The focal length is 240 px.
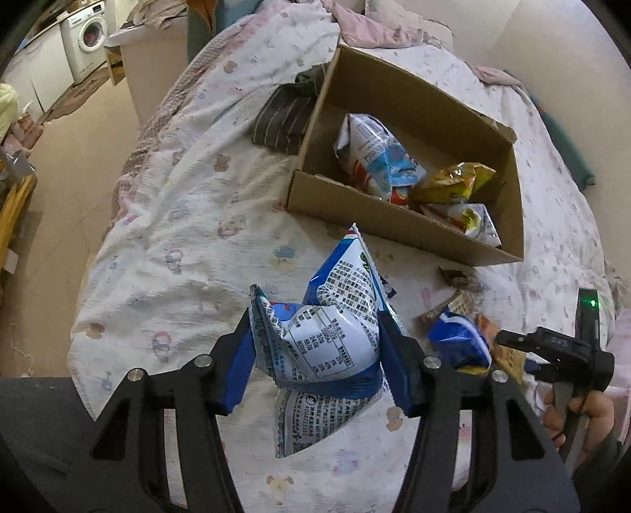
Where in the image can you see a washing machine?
(88, 38)

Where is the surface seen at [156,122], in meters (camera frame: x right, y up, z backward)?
(-0.265, 0.216, -0.295)

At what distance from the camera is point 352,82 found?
0.817 ft

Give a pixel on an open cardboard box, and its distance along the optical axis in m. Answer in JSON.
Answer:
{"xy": [394, 233], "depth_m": 0.244}

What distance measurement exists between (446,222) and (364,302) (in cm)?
21.7

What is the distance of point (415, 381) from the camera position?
6.5cm

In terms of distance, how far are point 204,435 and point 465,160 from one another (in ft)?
1.442

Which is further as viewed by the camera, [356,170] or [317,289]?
[356,170]

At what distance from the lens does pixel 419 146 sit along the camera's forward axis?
321 mm

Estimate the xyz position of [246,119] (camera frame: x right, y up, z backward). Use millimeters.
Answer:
(-99, 190, -297)

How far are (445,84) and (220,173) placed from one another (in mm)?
733

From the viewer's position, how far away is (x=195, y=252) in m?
0.211

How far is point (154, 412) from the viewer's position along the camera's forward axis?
2.10 inches

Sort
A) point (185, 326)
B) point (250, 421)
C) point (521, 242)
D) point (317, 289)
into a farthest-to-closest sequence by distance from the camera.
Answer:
point (521, 242), point (185, 326), point (250, 421), point (317, 289)

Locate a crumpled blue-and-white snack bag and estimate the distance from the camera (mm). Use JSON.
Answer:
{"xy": [335, 300], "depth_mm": 110}

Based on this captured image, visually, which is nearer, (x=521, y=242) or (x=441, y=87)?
(x=521, y=242)

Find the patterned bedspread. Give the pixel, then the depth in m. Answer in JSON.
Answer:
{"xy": [177, 236], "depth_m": 0.218}

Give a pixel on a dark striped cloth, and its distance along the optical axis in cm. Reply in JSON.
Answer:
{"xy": [284, 118], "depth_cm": 27.2}

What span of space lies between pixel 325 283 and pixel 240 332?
4.6 cm

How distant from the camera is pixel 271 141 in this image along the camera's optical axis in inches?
11.00

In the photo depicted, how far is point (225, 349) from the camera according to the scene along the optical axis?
80 millimetres

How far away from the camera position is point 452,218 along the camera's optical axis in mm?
259
